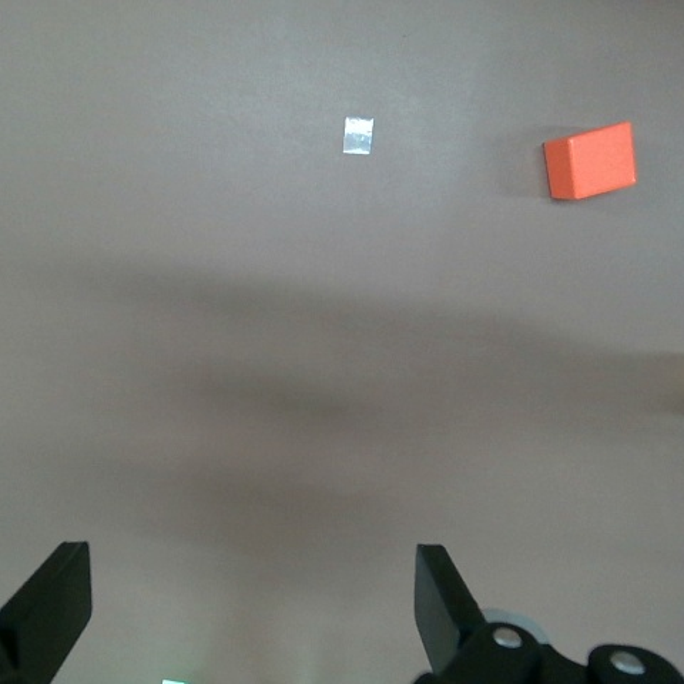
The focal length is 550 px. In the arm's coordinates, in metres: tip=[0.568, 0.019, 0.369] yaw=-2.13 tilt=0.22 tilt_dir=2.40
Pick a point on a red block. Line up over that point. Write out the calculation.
Red block: at (590, 163)
Spot straight below the gripper: (294, 294)
Gap right in the image ≈ 0.244 m
Gap up in the image ≈ 0.115 m
Image right, in the arm's axes = (cos(yaw), sin(yaw)) = (cos(-2.13), sin(-2.13)) = (-0.531, -0.848)
Image up, in the arm's axes = (-sin(yaw), cos(yaw)) = (0.848, -0.531)
Move = gap right × image right + gap up × image up = 0.244 × (-0.531, -0.848) + 0.115 × (0.848, -0.531) = (-0.032, -0.268) m
New position = tip + move = (0.568, 0.019) + (-0.032, -0.268) = (0.536, -0.249) m
Distance to move = √((-0.032)² + (-0.268)²) = 0.270 m
Lined up before the move (within 0.02 m)? 0.270 ≥ 0.02, so no
